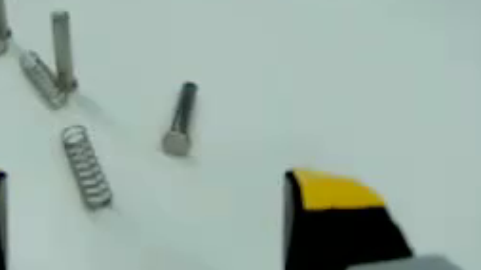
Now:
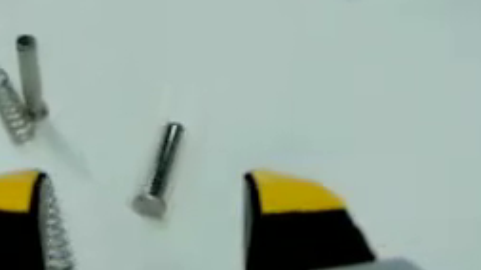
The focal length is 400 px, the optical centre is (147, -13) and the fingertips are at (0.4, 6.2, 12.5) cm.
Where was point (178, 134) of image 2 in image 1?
[194, 91]
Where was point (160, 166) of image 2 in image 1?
[181, 112]
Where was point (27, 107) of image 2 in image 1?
[60, 80]
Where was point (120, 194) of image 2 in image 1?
[148, 141]
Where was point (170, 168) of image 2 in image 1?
[190, 113]
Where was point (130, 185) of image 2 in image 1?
[155, 133]
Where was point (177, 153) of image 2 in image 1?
[195, 105]
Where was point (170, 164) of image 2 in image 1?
[190, 111]
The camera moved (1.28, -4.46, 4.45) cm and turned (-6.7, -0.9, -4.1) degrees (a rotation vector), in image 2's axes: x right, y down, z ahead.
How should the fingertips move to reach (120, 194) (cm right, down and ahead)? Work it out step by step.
Match in image 1: (148, 141)
Lens distortion: too large to triangulate
Depth ≈ 19.1 cm
Right of the camera ≈ -1.4 cm
Down from the camera ≈ 11.0 cm
Offset = (right, down, depth) − fingertips = (-1.4, 11.0, 19.1) − (0.4, 6.2, 12.5) = (-1.8, 4.8, 6.6) cm
Between the fingers? no
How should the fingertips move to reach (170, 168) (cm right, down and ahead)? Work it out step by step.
Match in image 1: (190, 113)
Lens distortion: too large to triangulate
Depth ≈ 19.6 cm
Right of the camera ≈ 1.2 cm
Down from the camera ≈ 9.6 cm
Offset = (right, down, depth) − fingertips = (1.2, 9.6, 19.6) − (0.4, 6.2, 12.5) = (0.8, 3.4, 7.1) cm
Between the fingers? no
